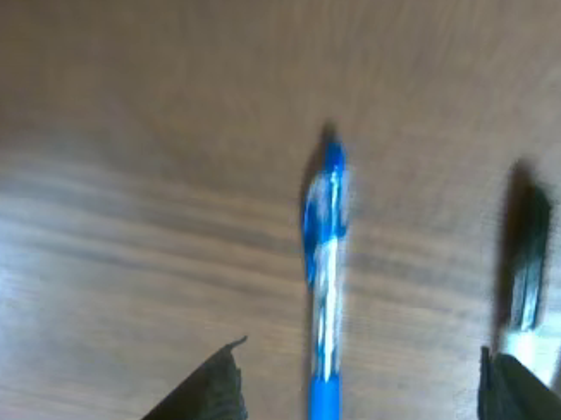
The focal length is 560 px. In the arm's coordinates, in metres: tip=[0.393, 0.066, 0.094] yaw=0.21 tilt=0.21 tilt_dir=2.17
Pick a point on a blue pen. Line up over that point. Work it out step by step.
Blue pen: at (326, 197)
Spot straight below the gripper: (390, 202)
Offset right in the picture ≈ -0.023 m
Offset up in the picture ≈ 0.002 m
Picture right, in the arm's axes = (cos(yaw), sin(yaw)) = (cos(0.21), sin(0.21)) = (0.978, 0.208)
Picture up, in the arm's axes = (-sin(yaw), cos(yaw)) = (-0.208, 0.978)
Move = offset right * picture right + offset up * picture up = -0.023 * (0.978, 0.208) + 0.002 * (-0.208, 0.978) = (-0.023, -0.003) m
New position = tip + move = (0.393, 0.066) + (-0.023, -0.003) = (0.370, 0.063) m
Length of the move = sqrt((-0.023)^2 + (-0.003)^2) = 0.023 m
Lined up before the move (within 0.02 m)? 0.023 >= 0.02, so no
